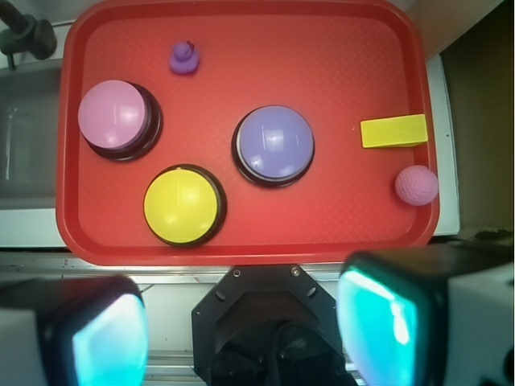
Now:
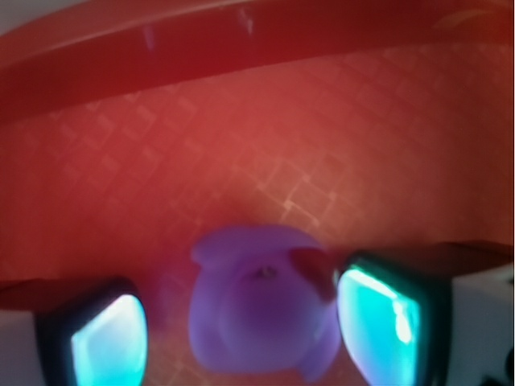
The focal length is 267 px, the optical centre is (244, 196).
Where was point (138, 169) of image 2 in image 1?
[167, 32]
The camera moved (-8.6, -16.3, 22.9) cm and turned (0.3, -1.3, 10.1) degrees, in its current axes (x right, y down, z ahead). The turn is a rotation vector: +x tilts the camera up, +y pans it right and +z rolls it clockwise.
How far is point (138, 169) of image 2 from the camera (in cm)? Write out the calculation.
Same point in image 1: (167, 32)
Lens distortion: too large to triangulate
Depth by eye ≈ 7.0 cm
